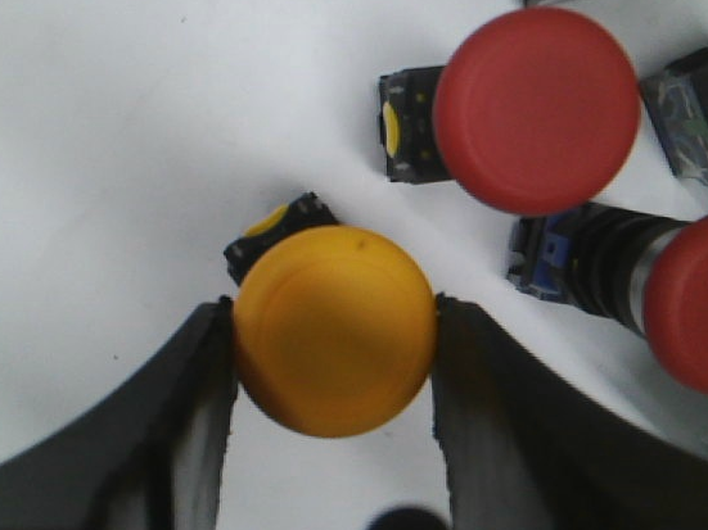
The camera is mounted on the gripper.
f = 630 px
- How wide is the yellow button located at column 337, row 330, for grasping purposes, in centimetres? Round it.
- 4 cm, roughly.
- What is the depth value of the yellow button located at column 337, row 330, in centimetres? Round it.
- 11 cm.
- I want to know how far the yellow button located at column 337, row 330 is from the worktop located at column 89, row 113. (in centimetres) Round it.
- Just about 11 cm.
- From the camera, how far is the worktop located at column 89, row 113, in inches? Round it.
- The depth is 7 in.
